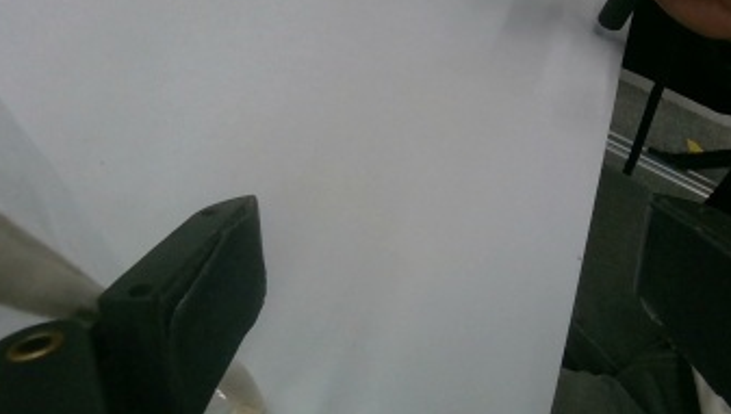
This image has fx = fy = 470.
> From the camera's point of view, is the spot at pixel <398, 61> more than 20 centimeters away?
yes
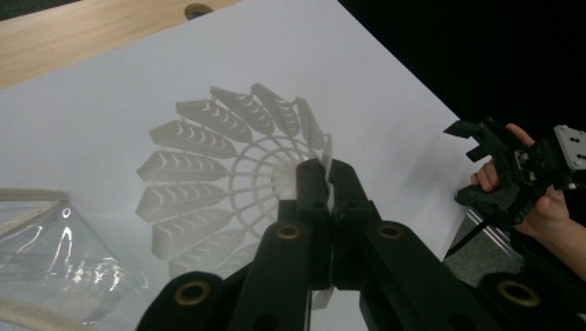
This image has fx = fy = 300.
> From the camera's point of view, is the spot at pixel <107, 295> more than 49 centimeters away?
no
